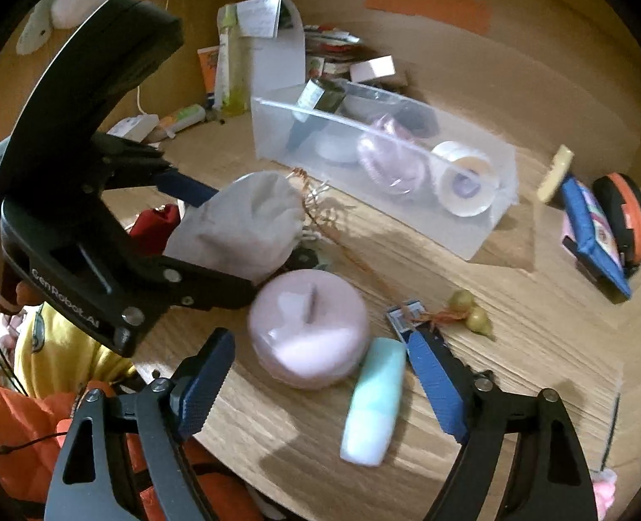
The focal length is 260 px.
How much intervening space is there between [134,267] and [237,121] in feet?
1.260

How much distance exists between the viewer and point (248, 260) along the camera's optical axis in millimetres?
126

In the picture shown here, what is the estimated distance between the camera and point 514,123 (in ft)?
0.917

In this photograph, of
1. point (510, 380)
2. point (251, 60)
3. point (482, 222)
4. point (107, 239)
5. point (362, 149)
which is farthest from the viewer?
point (251, 60)

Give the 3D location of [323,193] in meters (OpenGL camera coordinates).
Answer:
(0.003, 0.063, -0.240)

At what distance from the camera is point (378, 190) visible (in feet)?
0.694

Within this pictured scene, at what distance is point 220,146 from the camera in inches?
12.09

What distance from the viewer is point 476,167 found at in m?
0.191

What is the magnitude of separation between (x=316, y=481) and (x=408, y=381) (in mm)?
76

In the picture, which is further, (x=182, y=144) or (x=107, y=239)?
(x=182, y=144)

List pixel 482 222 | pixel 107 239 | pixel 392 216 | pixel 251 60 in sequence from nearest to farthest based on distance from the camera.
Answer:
1. pixel 107 239
2. pixel 482 222
3. pixel 392 216
4. pixel 251 60

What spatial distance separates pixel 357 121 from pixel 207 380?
0.368 meters

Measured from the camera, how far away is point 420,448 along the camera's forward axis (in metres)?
0.105

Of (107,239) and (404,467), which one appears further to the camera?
(404,467)

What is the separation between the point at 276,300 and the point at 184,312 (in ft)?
0.266

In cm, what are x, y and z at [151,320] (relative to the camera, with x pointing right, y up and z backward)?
(-5.8, -2.0, -7.3)

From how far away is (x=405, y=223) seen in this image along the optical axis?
0.216 metres

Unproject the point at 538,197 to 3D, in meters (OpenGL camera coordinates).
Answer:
(0.349, 0.104, -0.294)

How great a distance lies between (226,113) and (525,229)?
0.493m

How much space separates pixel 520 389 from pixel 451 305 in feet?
0.276

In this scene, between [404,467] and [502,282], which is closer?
[404,467]

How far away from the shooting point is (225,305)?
12.0 cm

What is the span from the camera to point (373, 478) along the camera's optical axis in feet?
0.310
